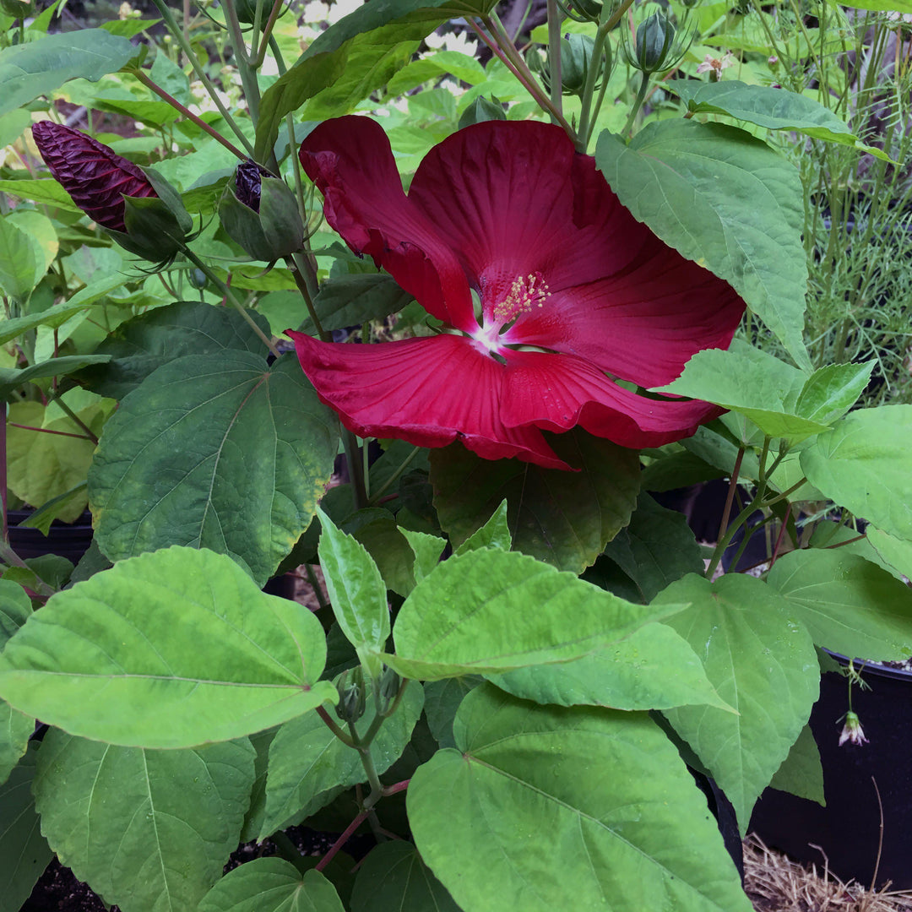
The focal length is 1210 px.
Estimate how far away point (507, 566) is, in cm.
36.7
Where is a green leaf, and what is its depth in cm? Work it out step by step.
Location: (504, 616)
Opposite edges: (395, 627), (663, 608)
Size in the image = √((663 - 395)² + (627 - 608)²) = 269 px
Actual size ≈ 8.1 cm
Depth = focal length × actual size / size in the image = 1210 × 8.1 / 269 = 36.4 cm
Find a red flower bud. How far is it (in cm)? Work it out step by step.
Location: (90, 172)
Opposite edges: (33, 124), (126, 227)
Size in the image = √((126 - 33)² + (227 - 124)²) = 139 px
Actual size ≈ 5.2 cm
Depth = focal length × actual size / size in the image = 1210 × 5.2 / 139 = 45.3 cm
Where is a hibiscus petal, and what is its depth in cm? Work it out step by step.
Location: (570, 250)
Opposite edges: (433, 149), (726, 345)
Size in the image = √((726 - 433)² + (345 - 149)²) = 353 px
Actual size ≈ 15.0 cm
Depth = focal length × actual size / size in the image = 1210 × 15.0 / 353 = 51.4 cm
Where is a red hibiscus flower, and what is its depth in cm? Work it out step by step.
Location: (524, 295)
Opposite edges: (302, 164), (718, 412)
Size in the image = √((718 - 302)² + (412 - 164)²) = 484 px
Actual size ≈ 20.2 cm
Depth = focal length × actual size / size in the image = 1210 × 20.2 / 484 = 50.5 cm
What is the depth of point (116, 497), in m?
0.461
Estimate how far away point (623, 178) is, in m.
0.473
